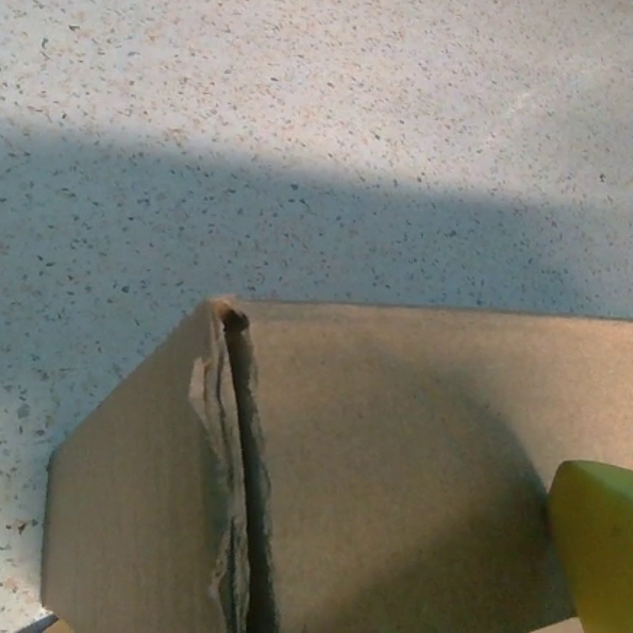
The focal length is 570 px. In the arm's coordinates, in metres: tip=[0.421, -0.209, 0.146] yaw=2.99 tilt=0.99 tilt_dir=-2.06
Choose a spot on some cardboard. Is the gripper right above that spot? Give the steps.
Cardboard: pixel (306, 467)
Spot straight below the gripper: (264, 491)
Gap right in the image ≈ -0.002 m
Gap up in the image ≈ 0.003 m
Image right, in the arm's axes = (cos(yaw), sin(yaw)) = (cos(2.99), sin(2.99)) = (-0.989, 0.151)
Image up, in the arm's axes = (-sin(yaw), cos(yaw)) = (-0.151, -0.989)
Move = gap right * image right + gap up * image up = -0.002 * (-0.989, 0.151) + 0.003 * (-0.151, -0.989) = (0.002, -0.003) m
Goal = tip + move = (0.421, -0.209) + (0.002, -0.003) = (0.423, -0.212) m
Distance to move = sqrt(0.002^2 + (-0.003)^2) = 0.004 m
Lined up (within 0.02 m)? 0.004 < 0.02, so yes
